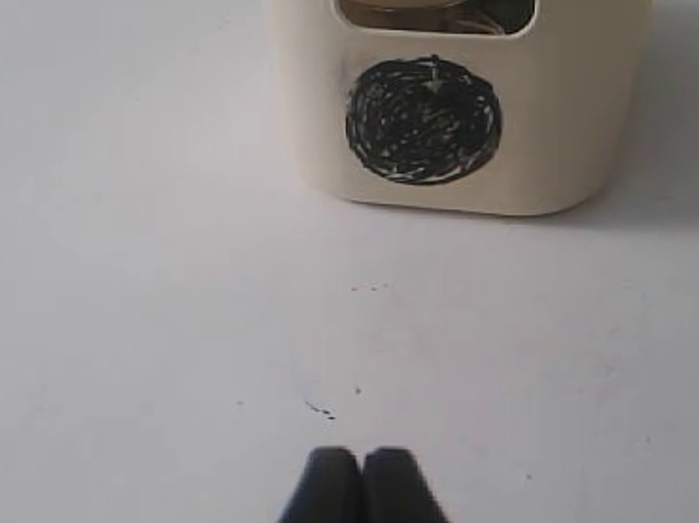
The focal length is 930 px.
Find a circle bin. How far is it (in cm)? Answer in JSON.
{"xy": [499, 125], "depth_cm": 38.4}
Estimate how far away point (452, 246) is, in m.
0.409
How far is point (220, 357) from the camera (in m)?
0.359
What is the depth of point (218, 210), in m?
0.439
